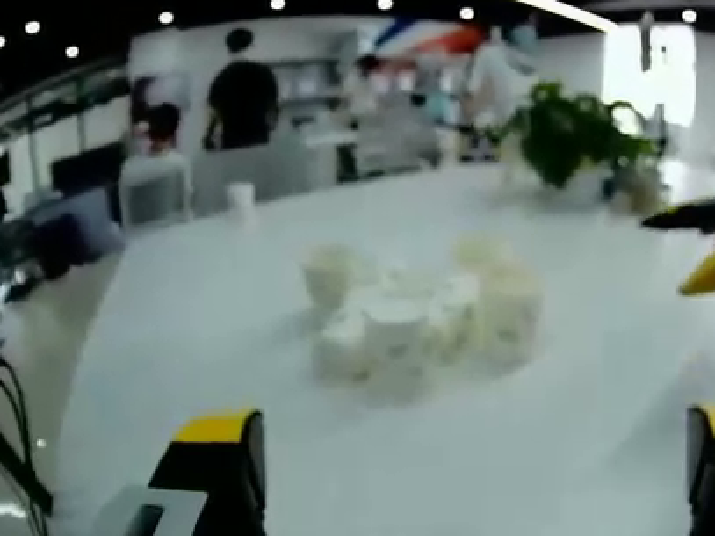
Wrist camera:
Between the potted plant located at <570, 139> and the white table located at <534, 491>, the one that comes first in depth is the white table.
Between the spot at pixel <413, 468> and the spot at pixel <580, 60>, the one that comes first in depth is the spot at pixel <413, 468>.
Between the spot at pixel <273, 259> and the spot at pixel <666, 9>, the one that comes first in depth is the spot at pixel <273, 259>.
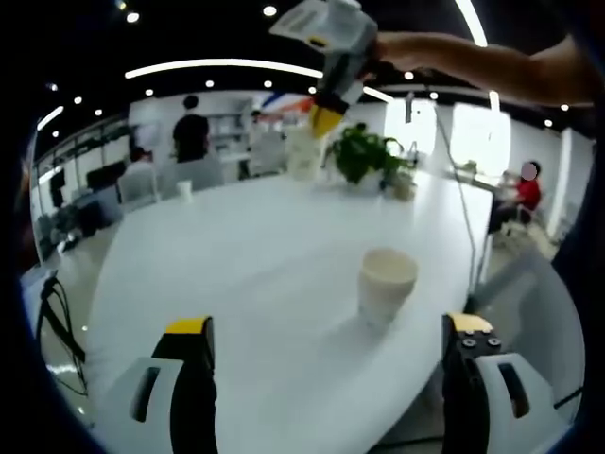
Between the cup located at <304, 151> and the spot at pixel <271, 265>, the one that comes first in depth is the cup located at <304, 151>.
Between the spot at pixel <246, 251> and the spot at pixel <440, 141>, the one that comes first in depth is the spot at pixel <246, 251>.
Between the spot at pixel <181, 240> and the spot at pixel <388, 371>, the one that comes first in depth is the spot at pixel <388, 371>.
